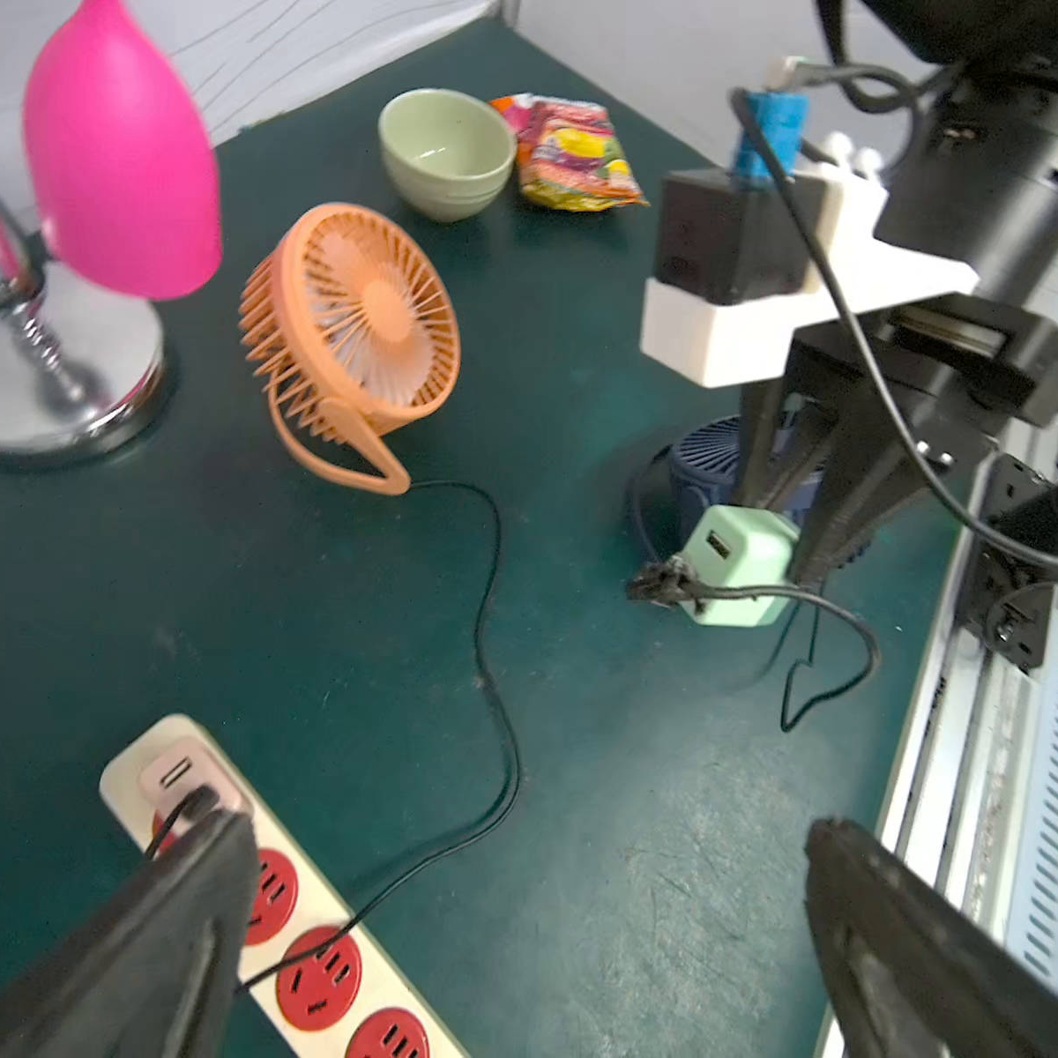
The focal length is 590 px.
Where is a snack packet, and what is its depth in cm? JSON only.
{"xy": [573, 170], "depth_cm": 54.2}
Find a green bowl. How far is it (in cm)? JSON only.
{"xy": [450, 145], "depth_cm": 53.3}
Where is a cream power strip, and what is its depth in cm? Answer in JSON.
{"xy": [344, 1004], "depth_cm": 26.0}
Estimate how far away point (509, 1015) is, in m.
0.297
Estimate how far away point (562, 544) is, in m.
0.422
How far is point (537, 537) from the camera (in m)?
0.419
